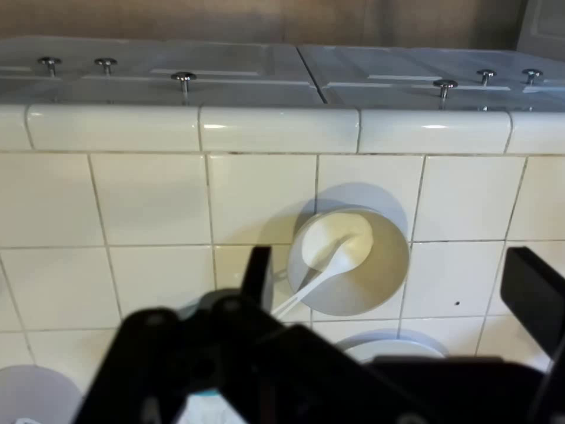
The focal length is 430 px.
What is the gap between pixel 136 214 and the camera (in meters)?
0.459

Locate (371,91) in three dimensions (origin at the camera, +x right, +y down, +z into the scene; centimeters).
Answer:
(12.0, -16.2, 57.5)

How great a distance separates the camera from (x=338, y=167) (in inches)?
17.42

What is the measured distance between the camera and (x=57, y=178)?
439mm

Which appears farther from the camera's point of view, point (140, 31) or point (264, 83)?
point (140, 31)

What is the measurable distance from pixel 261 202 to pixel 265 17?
96.7cm

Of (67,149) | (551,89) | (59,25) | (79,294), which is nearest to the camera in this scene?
(67,149)

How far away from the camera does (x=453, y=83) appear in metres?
0.536

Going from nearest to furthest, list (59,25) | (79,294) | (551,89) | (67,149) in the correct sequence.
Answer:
(67,149) → (79,294) → (551,89) → (59,25)

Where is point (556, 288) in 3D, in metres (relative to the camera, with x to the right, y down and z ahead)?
(0.081, 0.022, 0.122)

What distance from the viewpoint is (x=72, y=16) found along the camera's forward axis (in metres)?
1.241

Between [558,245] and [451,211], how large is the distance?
0.148 meters

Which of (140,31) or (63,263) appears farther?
(140,31)

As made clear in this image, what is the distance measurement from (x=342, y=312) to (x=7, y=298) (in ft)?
1.213

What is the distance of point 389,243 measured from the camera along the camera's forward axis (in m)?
0.440

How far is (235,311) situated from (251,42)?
1.285 m

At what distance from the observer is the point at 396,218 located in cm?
47.0

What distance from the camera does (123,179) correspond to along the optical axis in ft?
1.449

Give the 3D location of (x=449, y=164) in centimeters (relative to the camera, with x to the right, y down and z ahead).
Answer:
(17.7, -5.0, 44.5)

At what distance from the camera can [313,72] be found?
0.700m

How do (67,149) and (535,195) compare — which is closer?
(67,149)

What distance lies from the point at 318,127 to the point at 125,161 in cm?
19.3

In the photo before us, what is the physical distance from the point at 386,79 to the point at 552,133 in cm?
28.4
